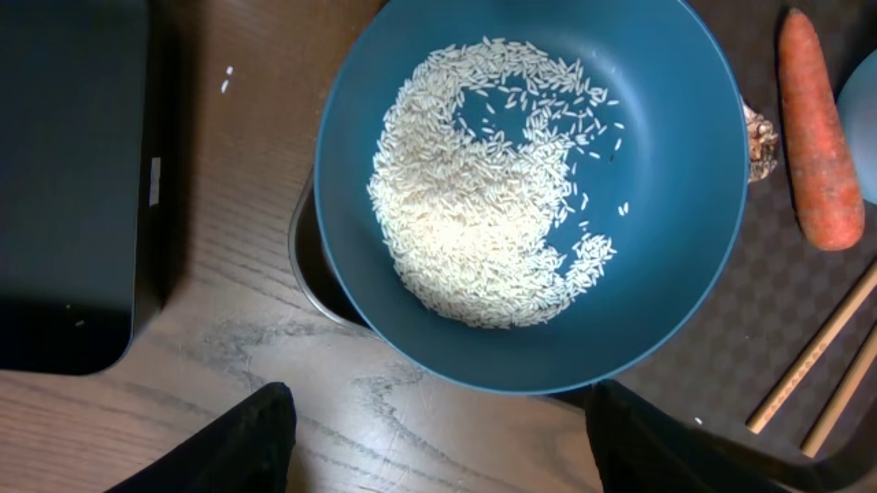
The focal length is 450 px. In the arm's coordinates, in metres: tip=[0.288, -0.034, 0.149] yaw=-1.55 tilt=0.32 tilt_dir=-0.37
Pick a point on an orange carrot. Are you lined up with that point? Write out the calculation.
Orange carrot: at (820, 162)
Spot straight below the gripper: (406, 267)
Error right in the picture ~ 0.226 m
Error up in the picture ~ 0.059 m
Picture right, in the arm's axes = (cos(yaw), sin(yaw)) = (cos(-1.55), sin(-1.55)) = (0.021, -1.000)
Picture up, in the arm's axes = (-sin(yaw), cos(yaw)) = (1.000, 0.021)
Move = error right * picture right + error up * picture up = 0.226 * (0.021, -1.000) + 0.059 * (1.000, 0.021) = (0.064, -0.225) m
Target = tip + move = (0.288, -0.034) + (0.064, -0.225) = (0.352, -0.259) m
Length of the move = sqrt(0.064**2 + (-0.225)**2) = 0.234 m
Lined up (within 0.02 m)? 0.234 >= 0.02, so no
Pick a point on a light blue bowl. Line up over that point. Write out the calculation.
Light blue bowl: at (644, 45)
Spot straight below the gripper: (406, 267)
Error right in the picture ~ 0.115 m
Error up in the picture ~ 0.113 m
Picture right, in the arm's axes = (cos(yaw), sin(yaw)) = (cos(-1.55), sin(-1.55)) = (0.021, -1.000)
Picture up, in the arm's axes = (-sin(yaw), cos(yaw)) = (1.000, 0.021)
Move = error right * picture right + error up * picture up = 0.115 * (0.021, -1.000) + 0.113 * (1.000, 0.021) = (0.115, -0.113) m
Target = tip + move = (0.288, -0.034) + (0.115, -0.113) = (0.403, -0.147) m
Length of the move = sqrt(0.115**2 + (-0.113)**2) = 0.161 m
Lined up before moving (within 0.02 m)? 0.161 >= 0.02, so no
